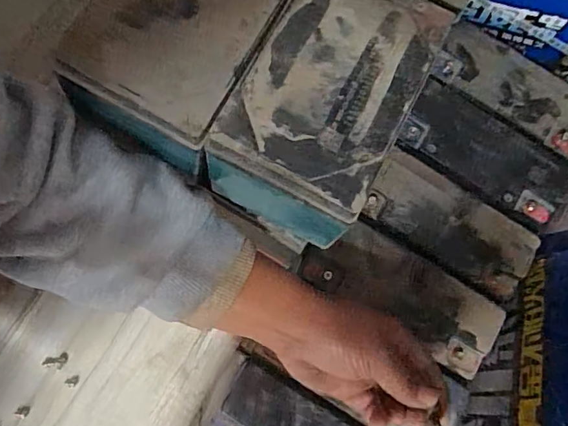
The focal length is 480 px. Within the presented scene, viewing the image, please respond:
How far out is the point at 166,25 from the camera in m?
0.287

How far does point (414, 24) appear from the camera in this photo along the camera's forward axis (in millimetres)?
305

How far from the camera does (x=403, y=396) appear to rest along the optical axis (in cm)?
34.4

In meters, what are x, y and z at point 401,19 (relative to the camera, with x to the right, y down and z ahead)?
(0.071, -0.119, 0.305)

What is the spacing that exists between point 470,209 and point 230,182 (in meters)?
0.244

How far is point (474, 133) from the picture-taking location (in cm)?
47.0

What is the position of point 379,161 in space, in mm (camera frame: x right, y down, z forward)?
(54, -29, 278)

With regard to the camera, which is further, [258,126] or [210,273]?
[210,273]

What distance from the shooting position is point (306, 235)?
1.154 ft

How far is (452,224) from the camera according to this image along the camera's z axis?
17.61 inches

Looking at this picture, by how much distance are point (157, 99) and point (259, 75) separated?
0.200 feet

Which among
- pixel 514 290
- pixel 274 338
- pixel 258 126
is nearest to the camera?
pixel 258 126

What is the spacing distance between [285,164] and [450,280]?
0.764 ft

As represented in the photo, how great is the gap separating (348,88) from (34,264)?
218 millimetres

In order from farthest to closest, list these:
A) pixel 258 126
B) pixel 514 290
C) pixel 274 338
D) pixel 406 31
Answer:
1. pixel 514 290
2. pixel 274 338
3. pixel 406 31
4. pixel 258 126

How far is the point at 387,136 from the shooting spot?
0.281m

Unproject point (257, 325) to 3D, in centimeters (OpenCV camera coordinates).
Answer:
(-1.9, 7.9, 33.5)

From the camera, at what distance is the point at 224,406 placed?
38.3cm

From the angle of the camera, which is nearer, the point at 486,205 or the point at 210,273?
the point at 210,273

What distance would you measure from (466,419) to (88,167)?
35.4 centimetres

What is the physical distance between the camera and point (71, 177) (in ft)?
0.903

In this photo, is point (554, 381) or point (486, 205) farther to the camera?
point (486, 205)

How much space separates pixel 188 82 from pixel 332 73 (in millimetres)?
84
